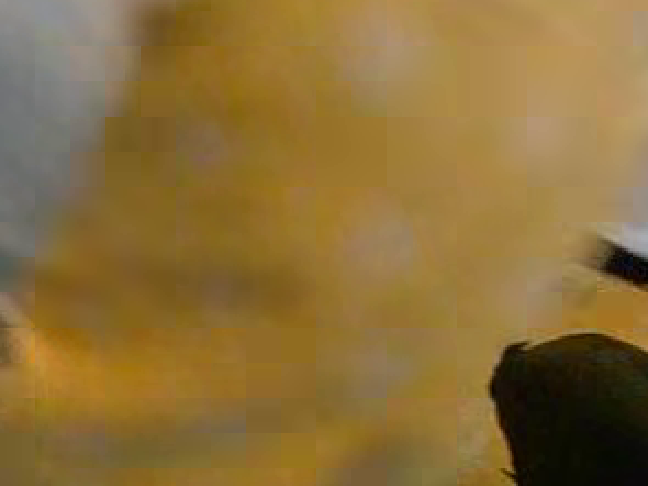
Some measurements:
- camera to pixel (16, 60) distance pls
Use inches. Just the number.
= 7.5
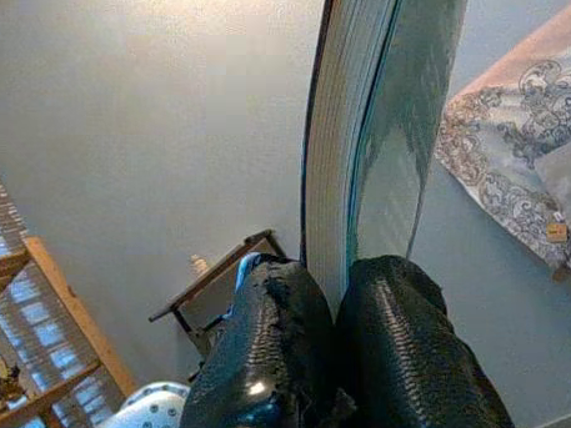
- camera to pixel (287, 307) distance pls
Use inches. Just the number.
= 2.9
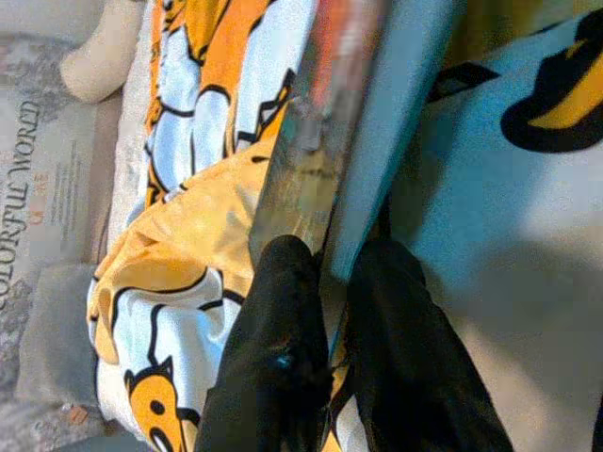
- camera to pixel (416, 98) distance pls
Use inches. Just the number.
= 3.1
